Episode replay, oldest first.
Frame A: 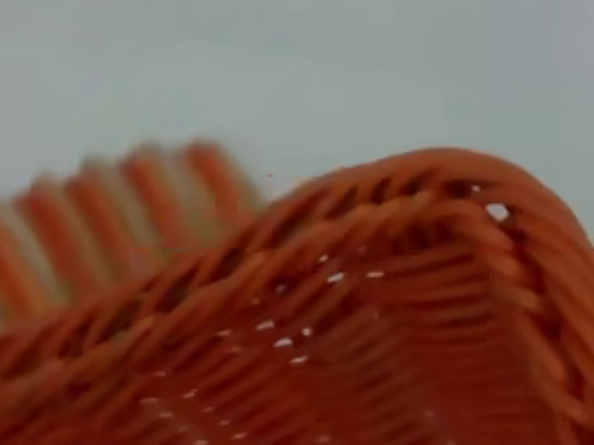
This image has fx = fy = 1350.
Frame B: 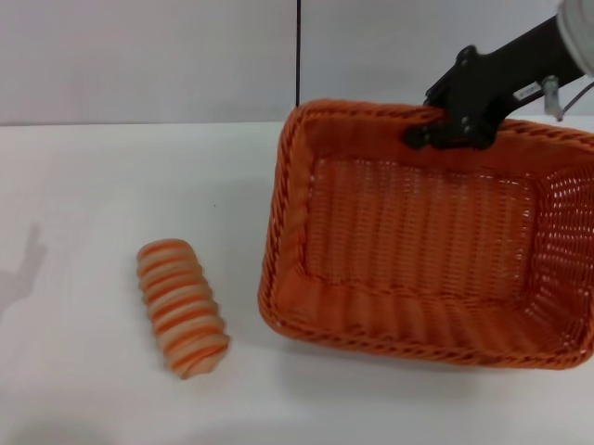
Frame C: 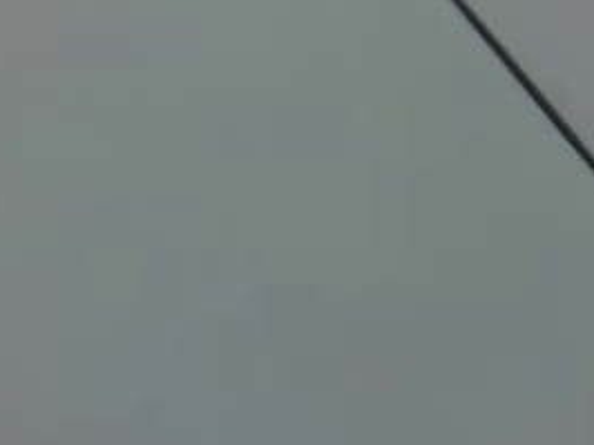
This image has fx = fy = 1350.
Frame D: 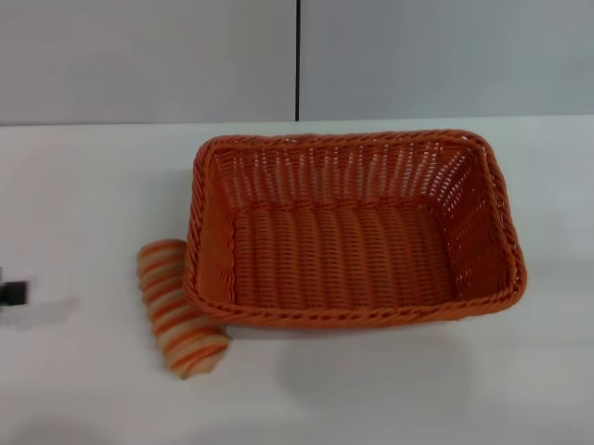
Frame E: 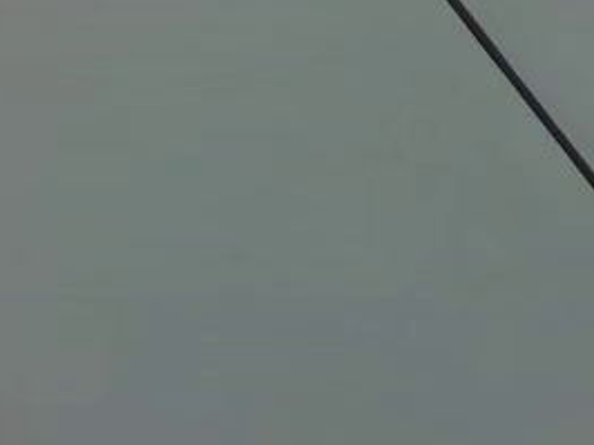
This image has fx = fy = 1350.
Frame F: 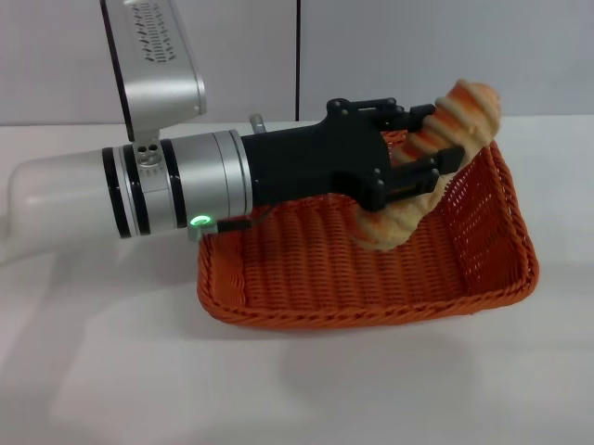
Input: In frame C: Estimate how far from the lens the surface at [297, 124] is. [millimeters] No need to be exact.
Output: Close to 502 mm.
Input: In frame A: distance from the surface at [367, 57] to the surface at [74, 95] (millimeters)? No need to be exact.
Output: I get 106 mm.
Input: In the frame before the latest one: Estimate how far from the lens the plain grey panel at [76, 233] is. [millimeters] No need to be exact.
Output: Close to 510 mm.
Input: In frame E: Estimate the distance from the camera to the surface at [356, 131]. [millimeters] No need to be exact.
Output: It's about 492 mm away.
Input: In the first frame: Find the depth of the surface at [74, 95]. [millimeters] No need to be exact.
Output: Estimated at 483 mm.
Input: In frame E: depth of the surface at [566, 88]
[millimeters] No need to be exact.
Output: The camera is 476 mm from the surface at [566, 88].
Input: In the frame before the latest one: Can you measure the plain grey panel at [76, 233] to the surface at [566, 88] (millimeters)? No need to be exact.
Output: I'd say 188 mm.
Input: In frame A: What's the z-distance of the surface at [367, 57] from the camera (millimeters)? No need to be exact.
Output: Approximately 496 mm.
